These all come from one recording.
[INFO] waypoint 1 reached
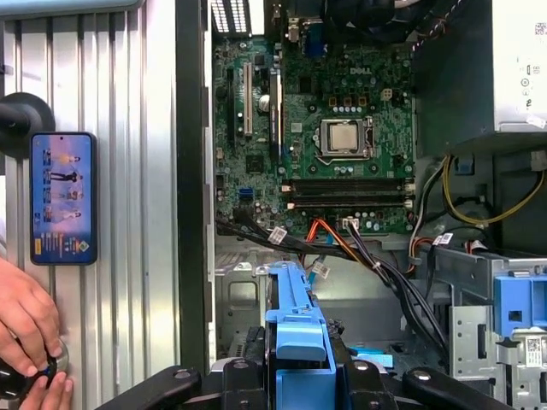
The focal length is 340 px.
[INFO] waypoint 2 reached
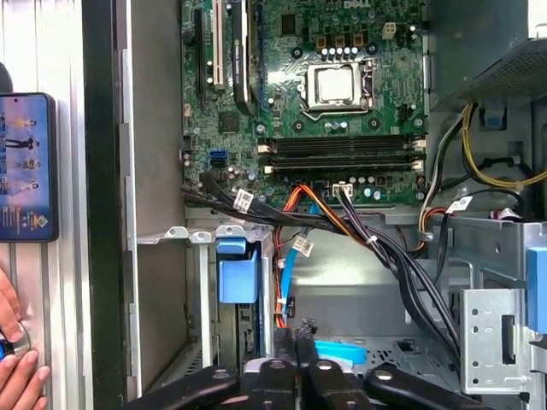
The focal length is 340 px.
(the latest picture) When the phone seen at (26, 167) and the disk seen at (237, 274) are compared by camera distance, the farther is the phone.
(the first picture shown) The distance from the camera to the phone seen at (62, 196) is forty-two centimetres.
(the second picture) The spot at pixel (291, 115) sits thirty-four centimetres from the camera.
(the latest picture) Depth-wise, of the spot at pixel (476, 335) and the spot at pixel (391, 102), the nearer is the spot at pixel (476, 335).
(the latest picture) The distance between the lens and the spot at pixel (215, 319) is twenty-two centimetres.
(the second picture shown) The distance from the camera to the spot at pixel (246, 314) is twenty-one centimetres.
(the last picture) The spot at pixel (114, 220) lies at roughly nineteen centimetres from the camera.
